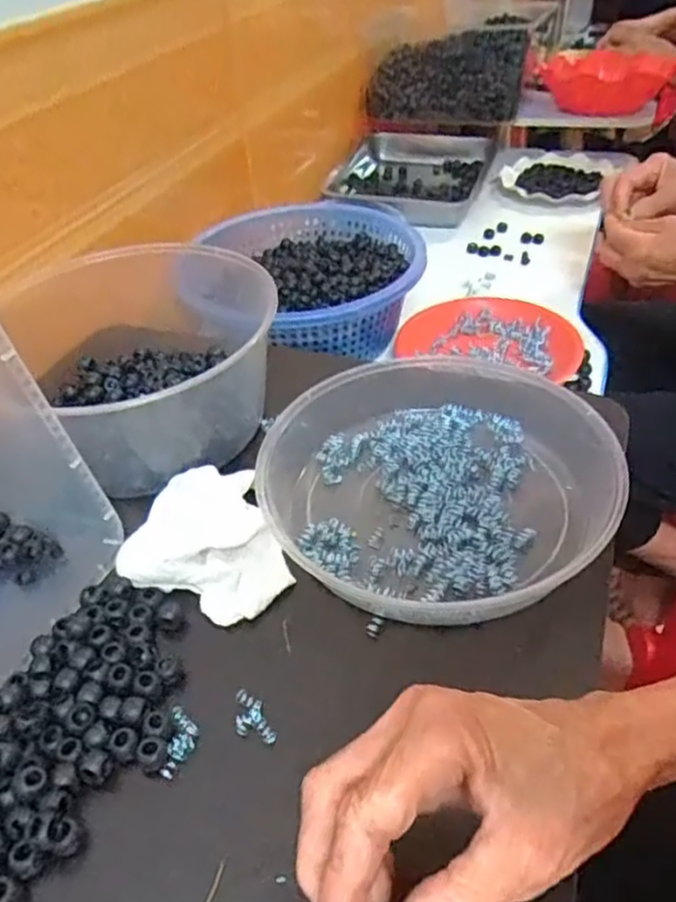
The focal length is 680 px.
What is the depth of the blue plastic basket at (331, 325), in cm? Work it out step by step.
Endpoints: (198, 242), (424, 242)
Real span ~ 25.4 cm
Span in pixels = 424 - 198 = 226 px
Distance = focal length * real span / span in pixels = 680 * 25.4 / 226 = 76.4 cm
